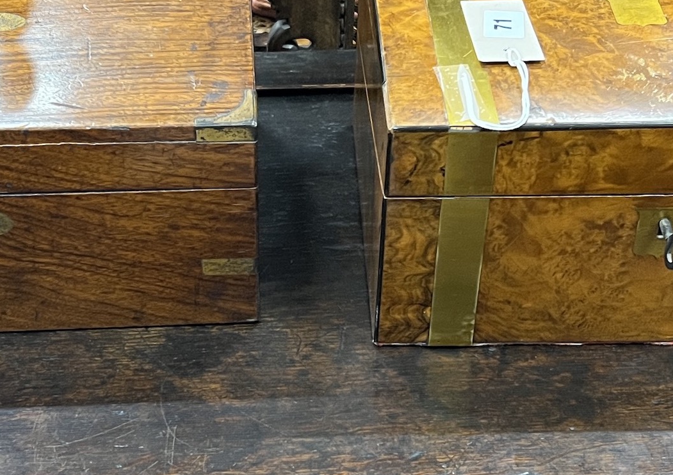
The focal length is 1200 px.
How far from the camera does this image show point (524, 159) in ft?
2.76

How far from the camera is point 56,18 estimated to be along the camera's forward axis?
939mm

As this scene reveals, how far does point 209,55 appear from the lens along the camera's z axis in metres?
0.90

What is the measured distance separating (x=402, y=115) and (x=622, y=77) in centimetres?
17

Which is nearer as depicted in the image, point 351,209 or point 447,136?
point 447,136

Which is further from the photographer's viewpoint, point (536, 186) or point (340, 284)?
point (340, 284)

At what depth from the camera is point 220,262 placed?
92cm

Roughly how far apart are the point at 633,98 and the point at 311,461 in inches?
13.6

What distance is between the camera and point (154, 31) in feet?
3.05

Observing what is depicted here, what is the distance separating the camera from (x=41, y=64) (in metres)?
0.89

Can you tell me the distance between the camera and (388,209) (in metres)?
0.86

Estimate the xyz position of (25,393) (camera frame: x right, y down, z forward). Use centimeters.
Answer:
(-23, 12, 91)

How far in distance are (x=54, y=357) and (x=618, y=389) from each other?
1.43ft

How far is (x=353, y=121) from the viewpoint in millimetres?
1150

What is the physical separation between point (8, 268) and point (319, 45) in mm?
489

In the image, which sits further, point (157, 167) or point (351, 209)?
point (351, 209)

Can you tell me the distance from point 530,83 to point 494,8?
0.09m

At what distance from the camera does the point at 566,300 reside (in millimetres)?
923

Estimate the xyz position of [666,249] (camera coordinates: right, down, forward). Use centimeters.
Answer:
(24, 1, 88)

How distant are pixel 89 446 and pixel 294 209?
1.01 feet

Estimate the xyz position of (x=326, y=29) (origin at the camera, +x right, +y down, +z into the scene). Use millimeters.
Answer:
(-10, -220, 1256)
